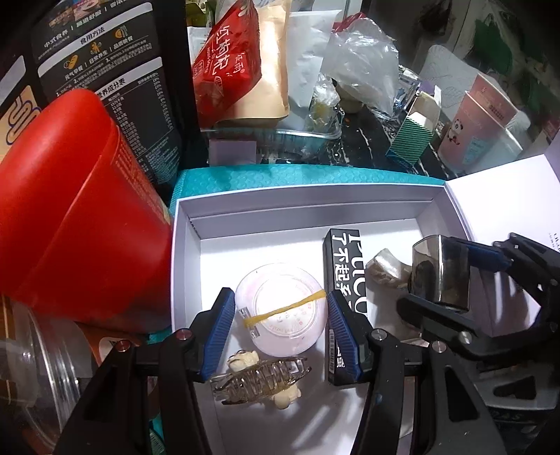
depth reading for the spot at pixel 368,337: 7 cm
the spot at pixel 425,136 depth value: 19 cm
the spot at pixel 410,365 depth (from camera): 6 cm
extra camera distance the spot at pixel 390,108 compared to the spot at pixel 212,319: 10 cm
